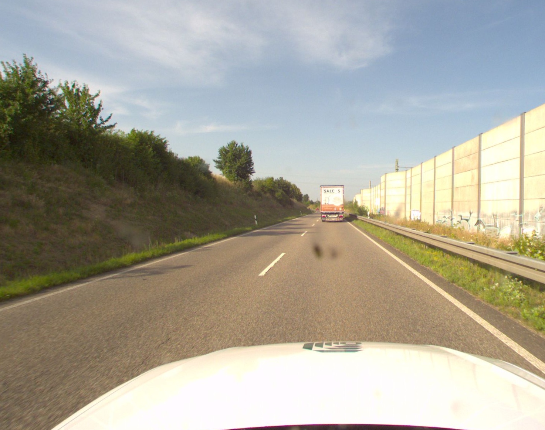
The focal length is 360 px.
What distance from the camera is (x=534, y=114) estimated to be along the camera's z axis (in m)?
14.3

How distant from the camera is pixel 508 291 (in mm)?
5368

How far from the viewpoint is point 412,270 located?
8.42 metres

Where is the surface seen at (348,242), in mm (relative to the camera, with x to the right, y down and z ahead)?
(3673, 1270, 16670)

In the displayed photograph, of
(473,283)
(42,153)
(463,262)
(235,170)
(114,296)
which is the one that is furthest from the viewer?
(235,170)

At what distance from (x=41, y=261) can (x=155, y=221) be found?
33.4 ft

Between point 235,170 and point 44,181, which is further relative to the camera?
point 235,170

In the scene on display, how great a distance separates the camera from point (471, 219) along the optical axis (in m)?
21.4

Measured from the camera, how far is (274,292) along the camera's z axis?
6788 millimetres

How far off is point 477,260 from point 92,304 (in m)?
7.11

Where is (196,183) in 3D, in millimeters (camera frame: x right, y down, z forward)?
(-6665, -2908, 34532)

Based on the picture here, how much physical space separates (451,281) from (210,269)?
19.4 ft

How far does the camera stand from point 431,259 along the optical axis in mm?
9686

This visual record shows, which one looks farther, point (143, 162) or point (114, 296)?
point (143, 162)

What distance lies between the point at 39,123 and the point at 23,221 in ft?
21.1

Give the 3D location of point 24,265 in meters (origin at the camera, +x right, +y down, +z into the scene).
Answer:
(-6.53, 1.34, 10.91)

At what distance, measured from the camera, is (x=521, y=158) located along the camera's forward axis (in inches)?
600

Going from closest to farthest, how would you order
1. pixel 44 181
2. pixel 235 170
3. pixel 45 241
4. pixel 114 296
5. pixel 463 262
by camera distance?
pixel 114 296 → pixel 463 262 → pixel 45 241 → pixel 44 181 → pixel 235 170

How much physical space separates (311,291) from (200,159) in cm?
3474

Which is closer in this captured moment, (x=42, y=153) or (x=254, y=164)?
(x=42, y=153)

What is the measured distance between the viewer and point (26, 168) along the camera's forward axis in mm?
17833

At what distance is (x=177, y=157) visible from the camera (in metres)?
34.4

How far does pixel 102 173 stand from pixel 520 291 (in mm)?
22501
